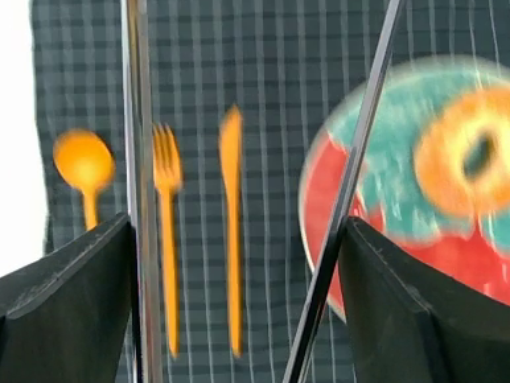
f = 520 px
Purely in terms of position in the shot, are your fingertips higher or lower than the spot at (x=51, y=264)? The fingertips are higher in the shot.
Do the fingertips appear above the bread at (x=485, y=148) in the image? No.
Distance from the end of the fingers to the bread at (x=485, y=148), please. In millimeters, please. The distance from the fingertips to the bread at (x=485, y=148) is 270 millimeters.
